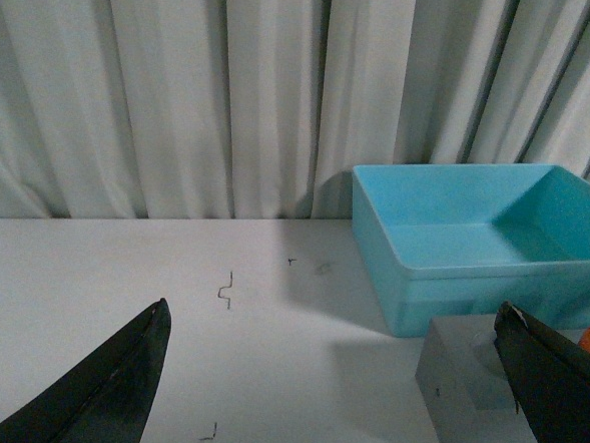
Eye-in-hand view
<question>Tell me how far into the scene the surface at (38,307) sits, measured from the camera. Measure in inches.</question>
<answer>18.1 inches</answer>
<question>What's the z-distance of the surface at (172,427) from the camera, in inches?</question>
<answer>13.4 inches</answer>
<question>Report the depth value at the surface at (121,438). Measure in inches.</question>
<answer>3.0 inches</answer>
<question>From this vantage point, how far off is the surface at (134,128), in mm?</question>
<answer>529 millimetres</answer>
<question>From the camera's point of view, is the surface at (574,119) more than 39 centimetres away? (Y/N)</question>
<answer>Y</answer>
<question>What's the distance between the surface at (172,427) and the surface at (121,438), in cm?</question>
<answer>30.4 centimetres</answer>
